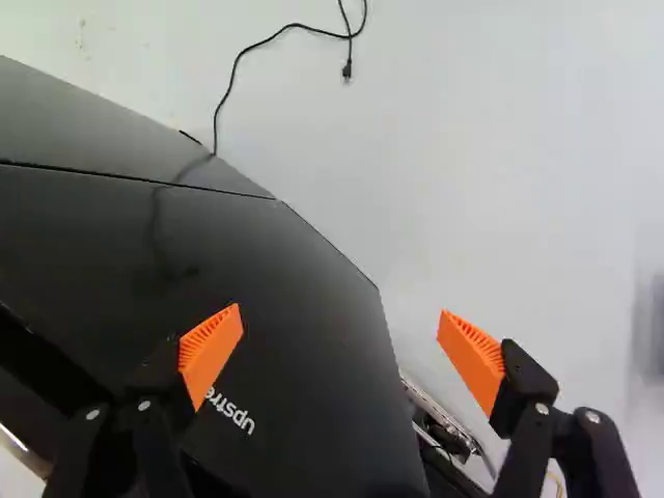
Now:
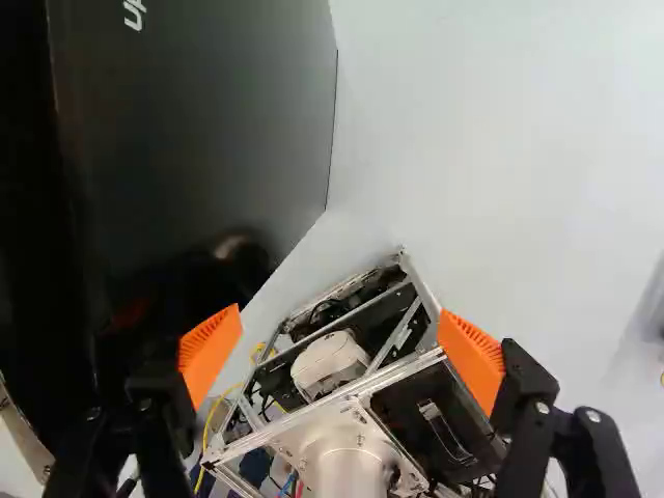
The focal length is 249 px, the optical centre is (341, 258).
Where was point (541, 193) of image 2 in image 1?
[490, 275]
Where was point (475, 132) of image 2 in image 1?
[415, 238]
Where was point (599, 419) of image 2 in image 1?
on the gripper
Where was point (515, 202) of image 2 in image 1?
[469, 287]
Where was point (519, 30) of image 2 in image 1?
[427, 156]
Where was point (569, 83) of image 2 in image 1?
[483, 184]
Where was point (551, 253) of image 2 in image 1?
[520, 324]
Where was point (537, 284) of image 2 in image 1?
hidden
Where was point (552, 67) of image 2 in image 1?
[465, 176]
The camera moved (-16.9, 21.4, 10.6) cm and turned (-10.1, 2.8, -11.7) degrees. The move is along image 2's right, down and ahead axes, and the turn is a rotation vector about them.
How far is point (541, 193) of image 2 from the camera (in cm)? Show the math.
In image 1: (490, 275)
Lens distortion: small
Corrected for the turn = (490, 275) rotated by (10.1, -2.8, 11.7) degrees = (471, 259)
Shift in x = 471 − 541 = -70 px
Pixels from centre = 471 − 341 = 130 px
Depth = (focal length × move right − pixels from centre × move ahead) / shift = (249 × (-16.9) − 130 × 10.6) / (-70) = (-4208.1 − 1378) / (-70) = -5586.1 / (-70) = 79.8 cm
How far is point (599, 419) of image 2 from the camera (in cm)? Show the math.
In image 1: it moves with the camera, so can't triangulate
Depth ≈ 9.4 cm
